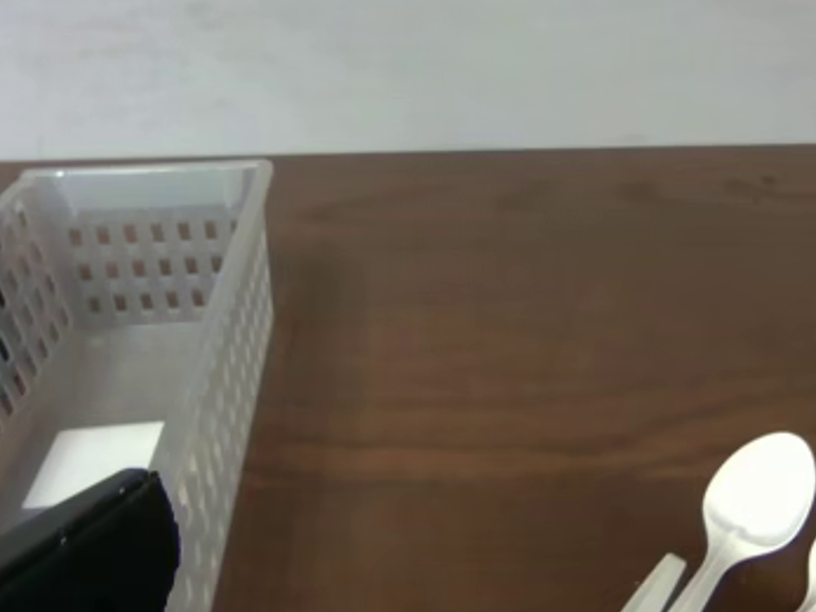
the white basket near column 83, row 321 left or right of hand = left
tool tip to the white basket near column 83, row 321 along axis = 0.283 metres
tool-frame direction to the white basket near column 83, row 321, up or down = down
